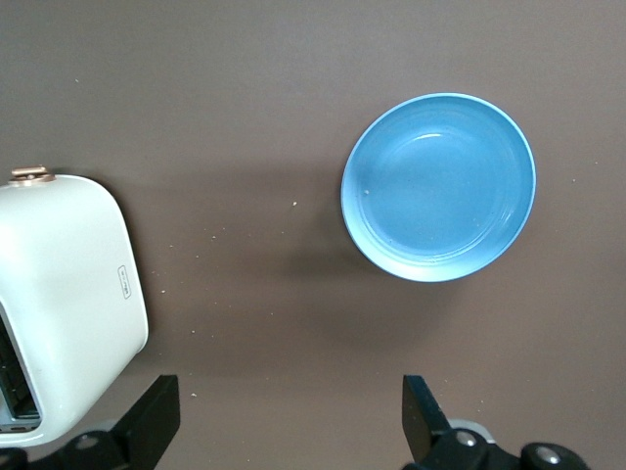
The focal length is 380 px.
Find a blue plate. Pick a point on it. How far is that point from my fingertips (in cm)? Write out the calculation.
Where the fingertips would meet: at (292, 382), depth ≈ 16.4 cm
Blue plate: at (437, 186), depth ≈ 40.8 cm
Forward = object depth − fingertip depth = 40.8 − 16.4 = 24.4 cm
Right of the fingertips ≈ 14.1 cm
Down from the fingertips ≈ -11.9 cm
Straight-line distance = √(forward² + right² + down²) = √(24.4² + 14.1² + (-11.9)²) = 30.6 cm
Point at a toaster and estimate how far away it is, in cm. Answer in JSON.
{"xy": [72, 308], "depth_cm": 33.3}
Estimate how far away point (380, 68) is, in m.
0.378
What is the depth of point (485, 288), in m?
0.453
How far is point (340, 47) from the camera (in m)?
0.373
